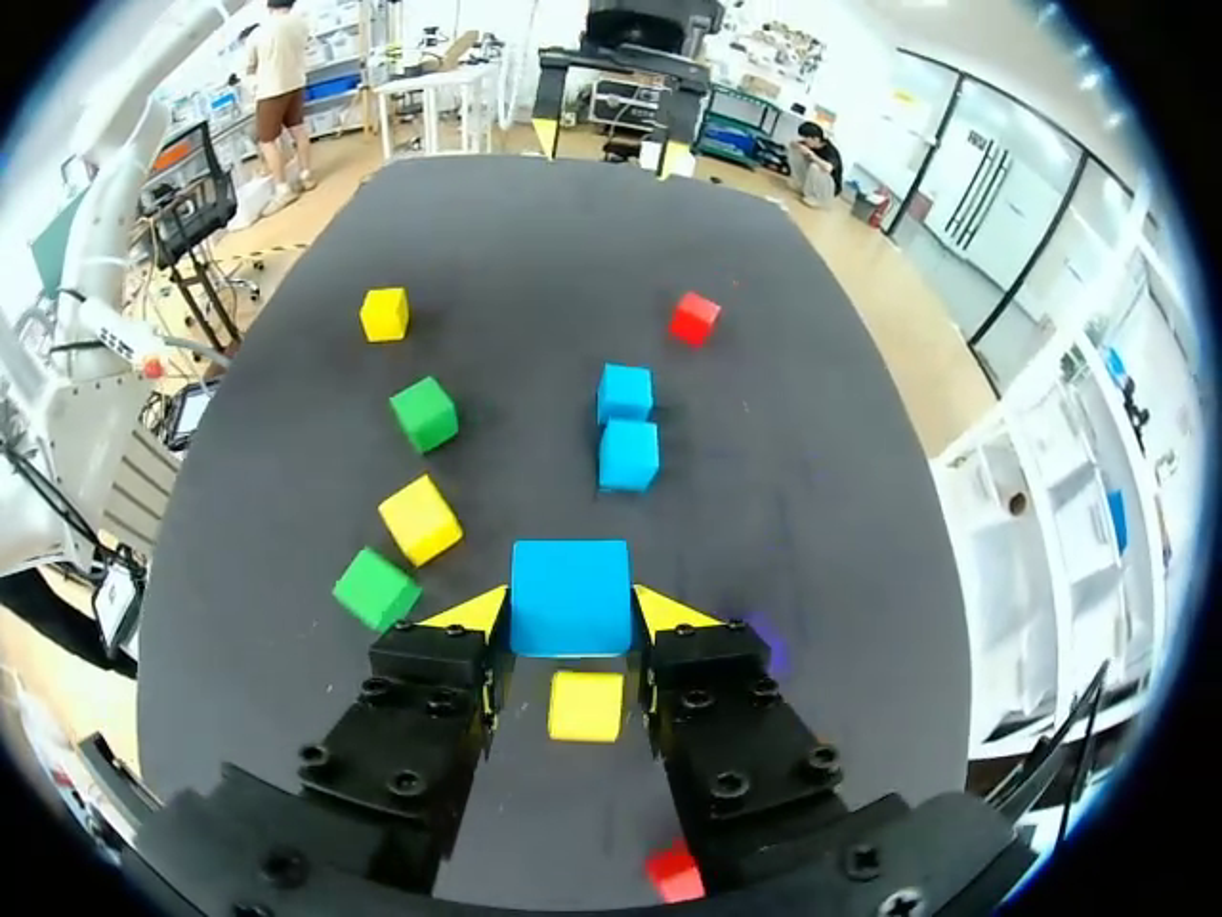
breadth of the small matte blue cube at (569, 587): 29 mm
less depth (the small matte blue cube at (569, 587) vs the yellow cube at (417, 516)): the small matte blue cube
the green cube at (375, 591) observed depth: 166 mm
